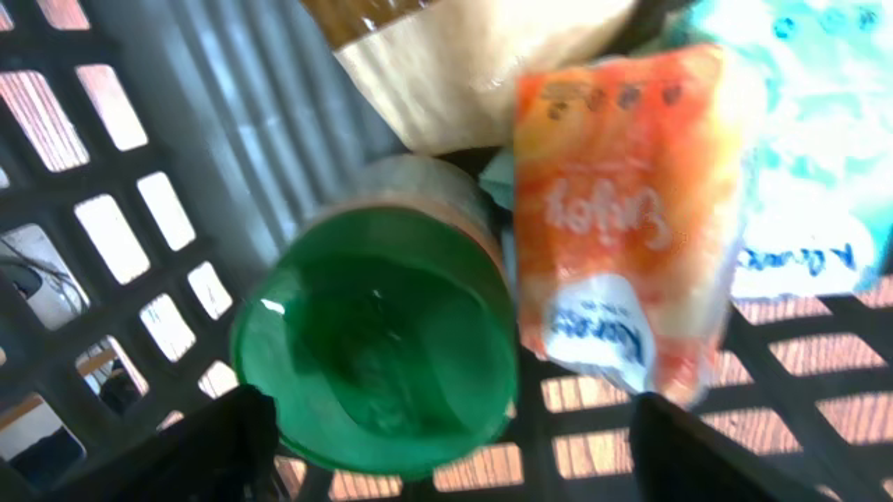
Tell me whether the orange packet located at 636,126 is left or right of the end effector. Right.
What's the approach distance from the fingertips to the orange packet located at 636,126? Approx. 2.3 centimetres.
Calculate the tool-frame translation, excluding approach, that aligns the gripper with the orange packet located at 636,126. Right: 3.9 centimetres, then up: 5.5 centimetres.
